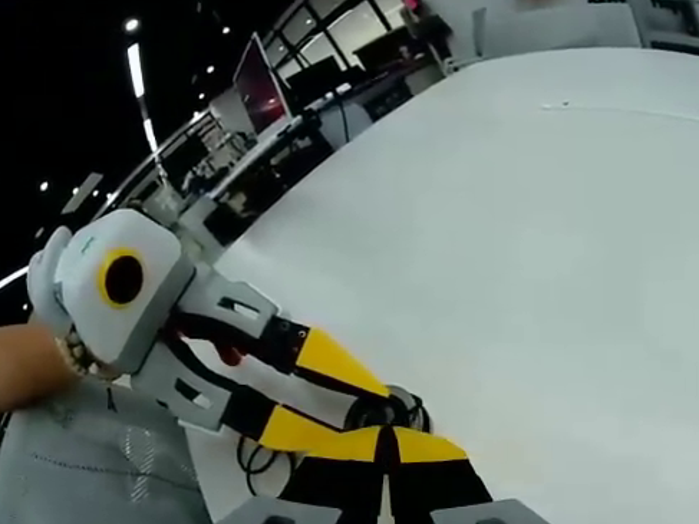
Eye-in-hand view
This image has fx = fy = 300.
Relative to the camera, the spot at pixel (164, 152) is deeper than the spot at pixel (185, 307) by 340.1 cm.
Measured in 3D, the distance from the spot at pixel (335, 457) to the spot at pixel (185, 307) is 11.2 cm.
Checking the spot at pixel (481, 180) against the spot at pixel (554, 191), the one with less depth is the spot at pixel (554, 191).
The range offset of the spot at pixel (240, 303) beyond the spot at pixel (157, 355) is 2.9 cm.
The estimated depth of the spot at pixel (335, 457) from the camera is 7.5 cm.
